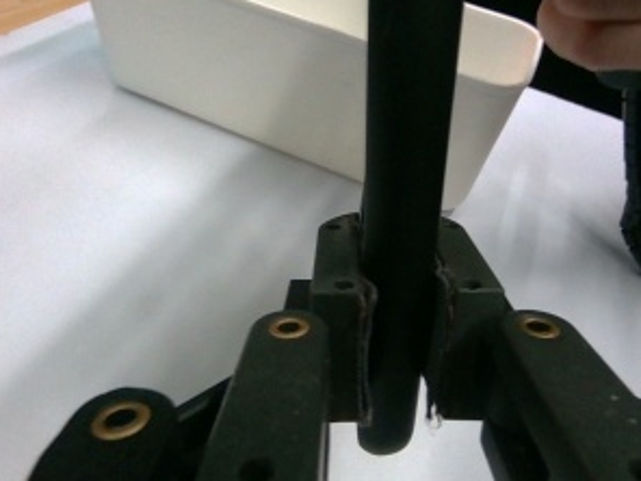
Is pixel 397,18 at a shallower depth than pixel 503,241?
yes
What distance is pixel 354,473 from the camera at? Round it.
19 cm
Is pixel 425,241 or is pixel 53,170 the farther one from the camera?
pixel 53,170
